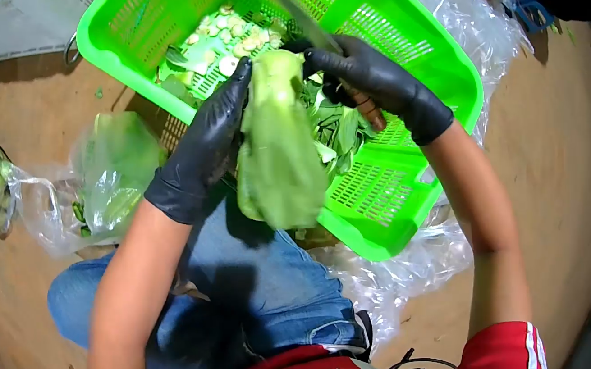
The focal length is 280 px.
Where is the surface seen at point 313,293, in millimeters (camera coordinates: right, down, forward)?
(35, 184, 445)

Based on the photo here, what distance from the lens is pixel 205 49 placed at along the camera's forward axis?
2.185ft

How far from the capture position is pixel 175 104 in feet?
1.123

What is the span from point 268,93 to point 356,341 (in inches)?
15.46

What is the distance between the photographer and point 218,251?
401 millimetres

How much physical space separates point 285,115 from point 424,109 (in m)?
0.137

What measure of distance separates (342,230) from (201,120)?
0.284m

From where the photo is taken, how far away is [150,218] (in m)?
0.218

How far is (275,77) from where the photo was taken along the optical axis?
0.257m

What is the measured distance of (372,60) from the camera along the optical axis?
241 mm

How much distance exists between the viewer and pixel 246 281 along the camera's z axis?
41.4cm

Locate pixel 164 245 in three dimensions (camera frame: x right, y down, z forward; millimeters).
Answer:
(-118, 55, 226)

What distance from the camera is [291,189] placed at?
23.8cm

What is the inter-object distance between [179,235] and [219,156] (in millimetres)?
84

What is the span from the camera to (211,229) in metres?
0.401

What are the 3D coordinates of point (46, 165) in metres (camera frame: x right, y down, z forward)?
(-0.722, -0.078, 0.571)

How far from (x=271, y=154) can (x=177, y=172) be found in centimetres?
8.3

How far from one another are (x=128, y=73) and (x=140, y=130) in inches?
12.11
